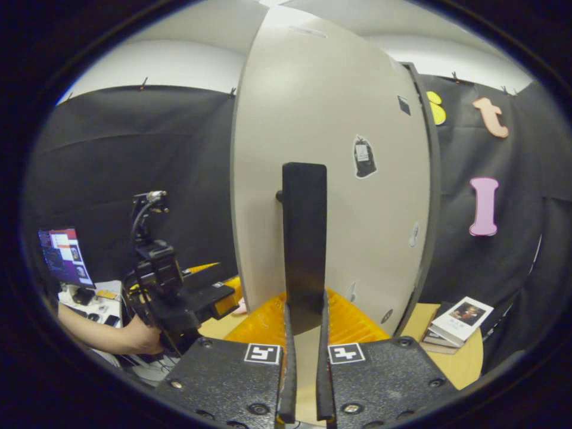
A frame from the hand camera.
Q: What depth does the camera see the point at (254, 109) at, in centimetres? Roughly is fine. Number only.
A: 12
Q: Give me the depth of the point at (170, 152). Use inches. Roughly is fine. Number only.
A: 36
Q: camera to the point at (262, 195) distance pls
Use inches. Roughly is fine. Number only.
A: 5
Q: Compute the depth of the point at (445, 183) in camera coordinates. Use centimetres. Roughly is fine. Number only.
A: 61
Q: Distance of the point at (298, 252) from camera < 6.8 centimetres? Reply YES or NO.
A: NO
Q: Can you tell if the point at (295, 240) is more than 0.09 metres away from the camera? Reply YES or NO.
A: YES
